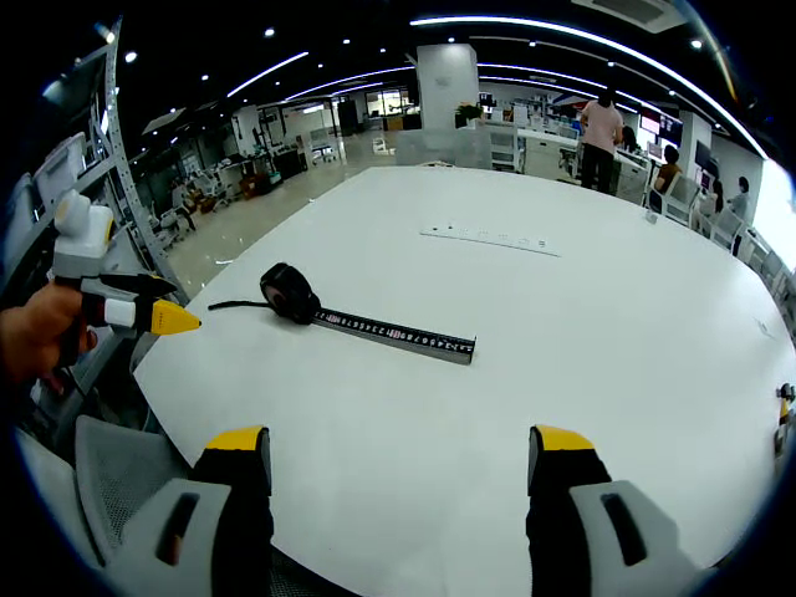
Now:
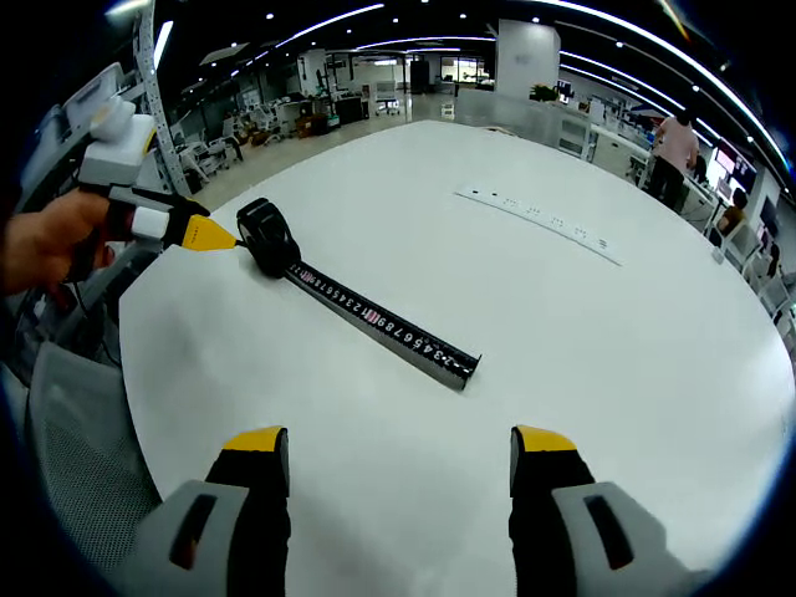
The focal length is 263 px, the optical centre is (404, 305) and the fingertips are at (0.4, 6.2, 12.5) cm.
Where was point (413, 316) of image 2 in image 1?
[423, 325]
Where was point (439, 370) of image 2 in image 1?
[452, 354]
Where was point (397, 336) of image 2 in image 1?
[417, 341]
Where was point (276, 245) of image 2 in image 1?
[304, 299]
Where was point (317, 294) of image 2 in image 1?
[346, 329]
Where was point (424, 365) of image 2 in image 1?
[440, 354]
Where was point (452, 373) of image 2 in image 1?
[462, 353]
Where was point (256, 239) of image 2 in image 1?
[287, 296]
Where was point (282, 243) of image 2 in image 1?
[307, 296]
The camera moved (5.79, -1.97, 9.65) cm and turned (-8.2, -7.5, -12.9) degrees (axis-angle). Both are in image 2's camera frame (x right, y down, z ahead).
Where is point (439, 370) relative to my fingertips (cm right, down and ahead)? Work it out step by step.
Same point in image 1: (452, 354)
Lens distortion: small
With the camera's turn undone = (452, 354) rotated by (8.2, 7.5, 12.9) degrees = (479, 330)
Disparity in x = 479 - 439 = 40 px
Pixels from centre = 479 - 404 = 75 px
Depth = (focal length × move right - pixels from centre × move ahead) / disparity = (263 × 5.79 - 75 × 9.65) / 40 = (1522.77 - 723.75) / 40 = 799.02 / 40 = 20.0 cm
Right of the camera ≈ 2.8 cm
Down from the camera ≈ 5.0 cm
From the fingertips = (right, down, depth) - fingertips = (2.8, 5.0, 20.0) - (0.4, 6.2, 12.5) = (2.4, -1.2, 7.5) cm
Between the fingers? no
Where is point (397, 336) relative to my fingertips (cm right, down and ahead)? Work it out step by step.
Same point in image 1: (417, 341)
Lens distortion: small
With the camera's turn undone = (417, 341) rotated by (8.2, 7.5, 12.9) degrees = (447, 310)
Disparity in x = 447 - 397 = 50 px
Pixels from centre = 447 - 404 = 43 px
Depth = (focal length × move right - pixels from centre × move ahead) / disparity = (263 × 5.79 - 43 × 9.65) / 50 = (1522.77 - 414.95) / 50 = 1107.82 / 50 = 22.2 cm
Right of the camera = (x - centre x) × depth / focal length = (397 - 404) × 22.2 / 263 = -0.6 cm
Down from the camera = (y - centre y) × depth / focal length = (336 - 305) × 22.2 / 263 = 2.6 cm
From the fingertips = (right, down, depth) - fingertips = (-0.6, 2.6, 22.2) - (0.4, 6.2, 12.5) = (-1.0, -3.6, 9.7) cm
Between the fingers? no
